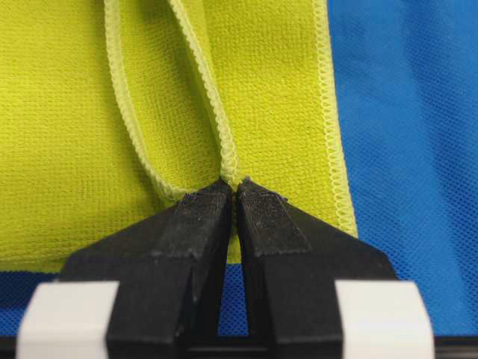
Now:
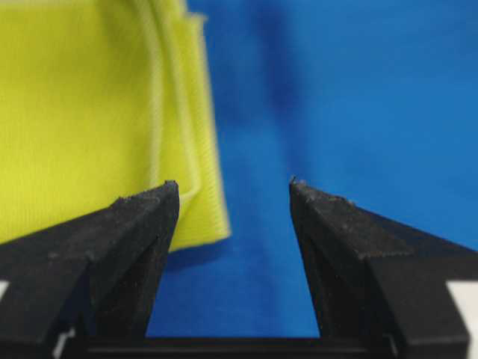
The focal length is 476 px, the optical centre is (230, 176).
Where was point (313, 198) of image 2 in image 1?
on the gripper
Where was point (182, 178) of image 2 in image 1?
[302, 148]
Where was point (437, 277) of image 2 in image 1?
on the gripper
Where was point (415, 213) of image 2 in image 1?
out of view
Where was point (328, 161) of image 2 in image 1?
out of view
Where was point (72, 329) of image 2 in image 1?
on the gripper
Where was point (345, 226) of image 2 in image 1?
on the gripper
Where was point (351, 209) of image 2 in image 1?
on the gripper
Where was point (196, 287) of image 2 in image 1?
hidden
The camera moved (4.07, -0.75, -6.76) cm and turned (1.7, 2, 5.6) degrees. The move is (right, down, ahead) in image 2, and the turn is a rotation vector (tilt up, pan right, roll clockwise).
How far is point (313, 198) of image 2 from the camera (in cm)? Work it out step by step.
Match in image 1: it moves with the camera, so can't triangulate
Estimated depth ≈ 13.9 cm
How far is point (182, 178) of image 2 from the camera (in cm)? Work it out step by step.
Match in image 1: (302, 148)
Lens distortion: small
Corrected for the turn = (302, 148) rotated by (-1.7, -2, -5.6) degrees = (283, 156)
Shift in x = 283 − 182 = 101 px
Pixels from centre = 283 − 230 = 53 px
Depth = (focal length × move right − pixels from centre × move ahead) ÷ shift = (476 × 4.07 − 53 × (-6.76)) ÷ 101 = (1937.32 − (-358.28)) ÷ 101 = 2295.6 ÷ 101 = 22.7 cm
